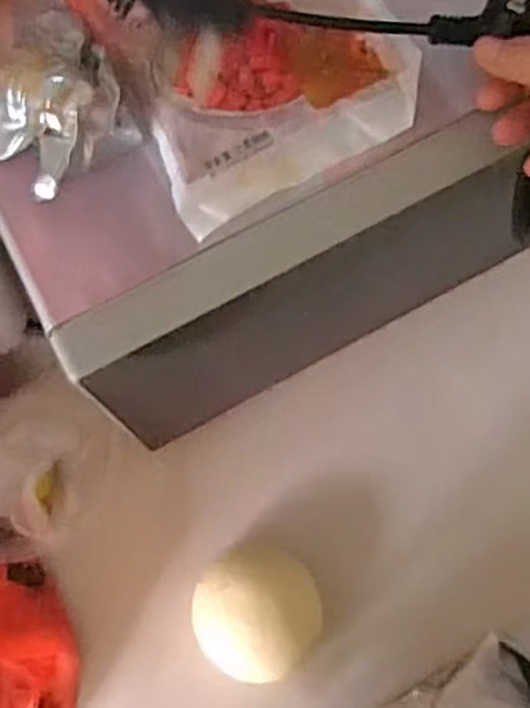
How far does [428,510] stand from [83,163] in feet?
1.39

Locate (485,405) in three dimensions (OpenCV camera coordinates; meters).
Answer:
(0.185, 0.042, 0.687)

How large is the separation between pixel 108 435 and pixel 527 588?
1.180ft

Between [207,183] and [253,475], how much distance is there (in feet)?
1.03

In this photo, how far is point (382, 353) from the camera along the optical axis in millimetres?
687

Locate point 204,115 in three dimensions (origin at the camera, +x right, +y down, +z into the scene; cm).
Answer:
(-3.2, -12.8, 42.3)

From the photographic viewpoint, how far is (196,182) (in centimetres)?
42.3

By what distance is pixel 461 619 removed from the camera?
67.2cm

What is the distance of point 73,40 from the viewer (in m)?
0.44

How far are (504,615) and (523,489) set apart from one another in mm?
101

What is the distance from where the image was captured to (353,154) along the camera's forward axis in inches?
16.94

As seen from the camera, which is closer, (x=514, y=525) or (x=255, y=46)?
(x=255, y=46)

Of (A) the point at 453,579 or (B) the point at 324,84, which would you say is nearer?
(B) the point at 324,84

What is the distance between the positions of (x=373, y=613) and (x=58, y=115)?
1.532ft

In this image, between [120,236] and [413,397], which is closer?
[120,236]

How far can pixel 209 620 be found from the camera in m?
0.59

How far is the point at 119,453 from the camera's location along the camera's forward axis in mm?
630

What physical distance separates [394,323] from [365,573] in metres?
0.21

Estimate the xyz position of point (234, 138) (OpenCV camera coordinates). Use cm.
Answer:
(-1.6, -11.6, 42.5)

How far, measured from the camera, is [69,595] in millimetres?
627

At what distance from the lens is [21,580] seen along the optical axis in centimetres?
61.0
